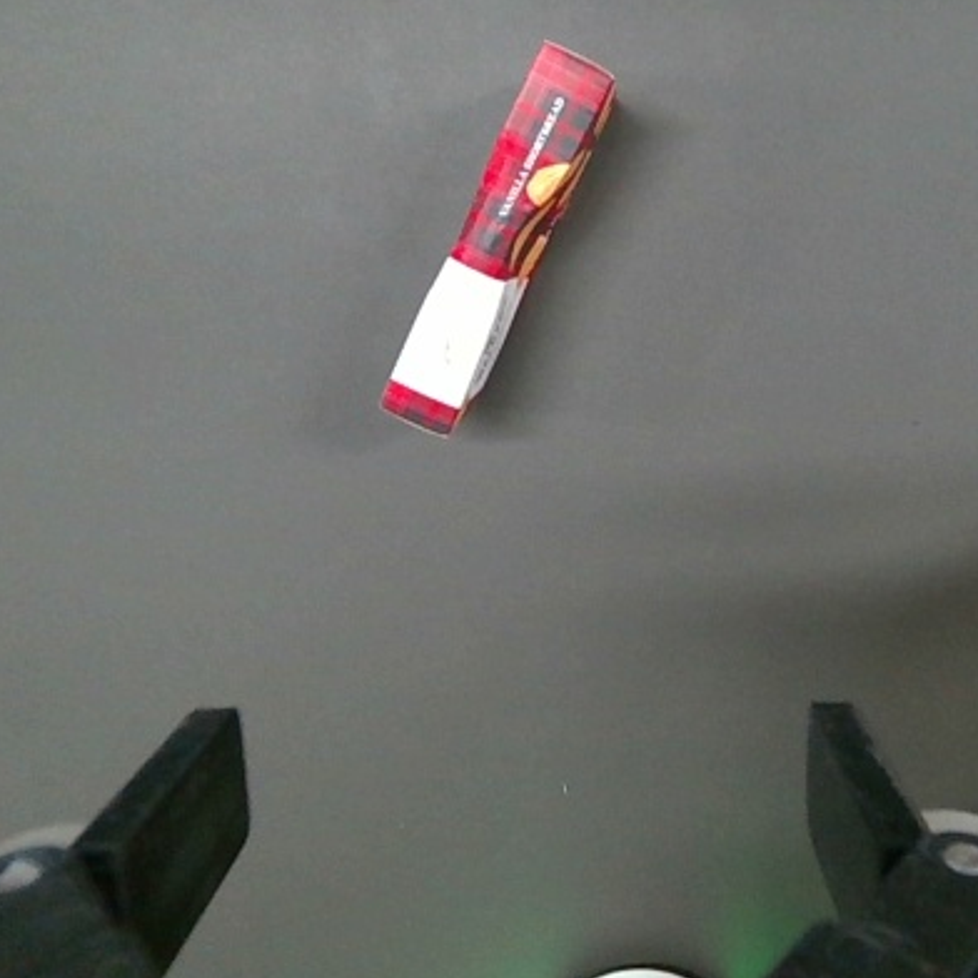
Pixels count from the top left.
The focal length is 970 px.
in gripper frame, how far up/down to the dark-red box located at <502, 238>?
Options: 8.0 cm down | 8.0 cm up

8.0 cm up

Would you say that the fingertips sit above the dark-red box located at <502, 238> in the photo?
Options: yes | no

no

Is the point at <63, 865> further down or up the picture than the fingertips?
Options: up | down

down

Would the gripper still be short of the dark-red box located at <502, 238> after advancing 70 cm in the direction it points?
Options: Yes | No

No

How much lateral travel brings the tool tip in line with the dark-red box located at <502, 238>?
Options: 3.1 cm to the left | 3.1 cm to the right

3.1 cm to the left

